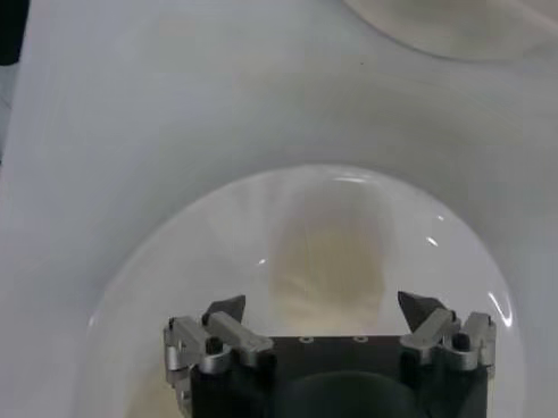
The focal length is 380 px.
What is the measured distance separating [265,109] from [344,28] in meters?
0.09

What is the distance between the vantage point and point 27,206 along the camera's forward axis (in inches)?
9.72

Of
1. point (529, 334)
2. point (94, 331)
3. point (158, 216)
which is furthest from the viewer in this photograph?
point (529, 334)

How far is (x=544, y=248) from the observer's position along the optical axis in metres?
0.29

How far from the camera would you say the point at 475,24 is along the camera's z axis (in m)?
0.28

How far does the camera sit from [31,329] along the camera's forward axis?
9.72 inches

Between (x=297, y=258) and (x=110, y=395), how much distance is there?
0.14 meters

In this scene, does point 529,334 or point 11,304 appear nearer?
point 11,304

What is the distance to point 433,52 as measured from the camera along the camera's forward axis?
0.919 feet

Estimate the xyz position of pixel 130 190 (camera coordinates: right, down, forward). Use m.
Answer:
(-0.097, -0.012, 0.254)

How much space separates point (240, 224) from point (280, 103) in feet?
0.30

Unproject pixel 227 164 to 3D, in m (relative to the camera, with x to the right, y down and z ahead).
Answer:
(-0.035, -0.031, 0.262)

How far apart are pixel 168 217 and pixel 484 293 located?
236 mm

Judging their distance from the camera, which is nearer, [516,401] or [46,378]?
[46,378]

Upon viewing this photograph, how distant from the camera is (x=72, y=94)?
250 millimetres

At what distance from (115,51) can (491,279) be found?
1.010 ft

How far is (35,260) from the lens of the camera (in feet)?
0.81

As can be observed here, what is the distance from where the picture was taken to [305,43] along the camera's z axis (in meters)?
0.27

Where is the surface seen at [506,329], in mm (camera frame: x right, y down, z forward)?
(175, 93, 272)

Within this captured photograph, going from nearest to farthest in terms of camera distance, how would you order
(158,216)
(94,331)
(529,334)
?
1. (94,331)
2. (158,216)
3. (529,334)

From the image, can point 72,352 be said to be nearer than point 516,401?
Yes

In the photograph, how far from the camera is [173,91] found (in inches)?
10.16

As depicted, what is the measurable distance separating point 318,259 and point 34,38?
23.1 centimetres
